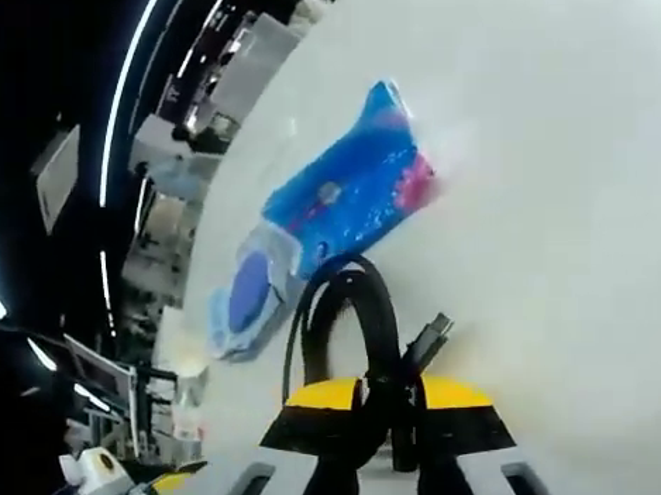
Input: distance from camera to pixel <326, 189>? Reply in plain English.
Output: Looking through the camera, pixel <326, 189> is about 20.9 cm away.
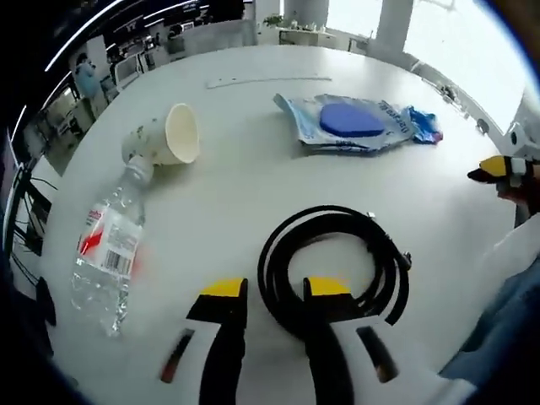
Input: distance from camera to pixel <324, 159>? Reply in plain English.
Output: Looking through the camera, pixel <324, 159> is about 19.1 cm away.
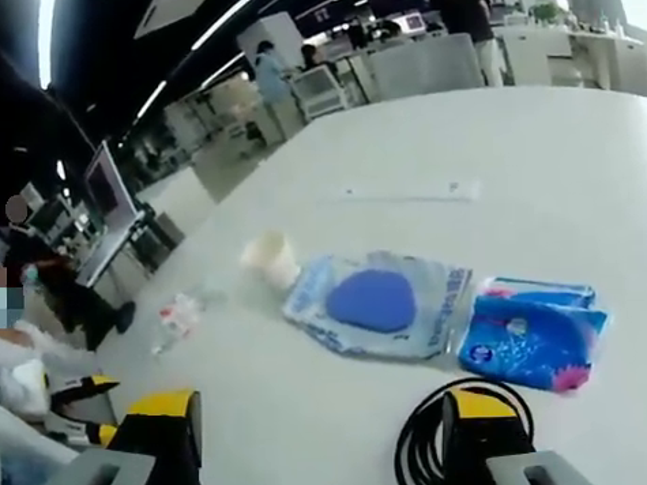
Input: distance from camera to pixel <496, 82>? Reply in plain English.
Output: Looking through the camera, pixel <496, 82> is about 193.4 cm away.
